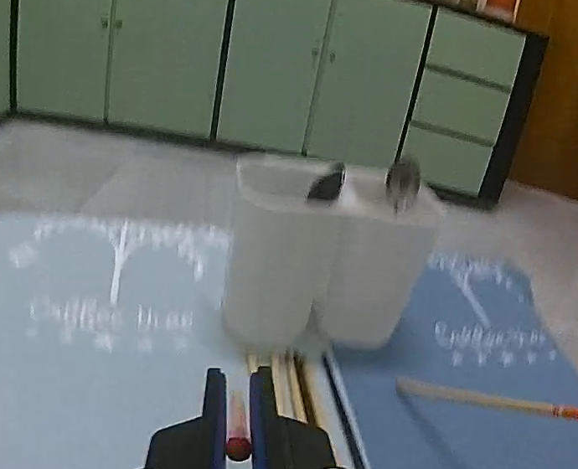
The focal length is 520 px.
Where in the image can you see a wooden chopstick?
[237,426]

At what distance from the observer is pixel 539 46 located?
1707 mm

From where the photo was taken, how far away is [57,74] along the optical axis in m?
1.938

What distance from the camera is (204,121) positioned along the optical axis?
6.548 ft

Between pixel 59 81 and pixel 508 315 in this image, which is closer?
pixel 508 315

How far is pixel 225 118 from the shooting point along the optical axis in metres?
1.985

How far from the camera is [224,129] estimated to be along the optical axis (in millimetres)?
2006

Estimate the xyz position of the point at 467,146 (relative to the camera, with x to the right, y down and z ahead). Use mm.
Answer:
(709, -349, 1936)

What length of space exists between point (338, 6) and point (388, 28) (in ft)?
0.653

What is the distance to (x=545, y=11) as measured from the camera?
2.114 metres

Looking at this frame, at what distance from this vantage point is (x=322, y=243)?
348mm

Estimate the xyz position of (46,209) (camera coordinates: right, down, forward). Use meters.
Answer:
(-0.738, -0.080, 1.448)

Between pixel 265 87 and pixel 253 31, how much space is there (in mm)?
224

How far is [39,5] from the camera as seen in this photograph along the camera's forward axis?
179.0cm

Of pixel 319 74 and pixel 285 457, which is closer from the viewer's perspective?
pixel 285 457

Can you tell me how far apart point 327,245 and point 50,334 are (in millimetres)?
212

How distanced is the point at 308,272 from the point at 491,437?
18.8cm

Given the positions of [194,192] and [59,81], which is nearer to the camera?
[194,192]

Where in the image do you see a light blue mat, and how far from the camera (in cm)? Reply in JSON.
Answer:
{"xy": [36, 393], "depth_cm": 29.7}
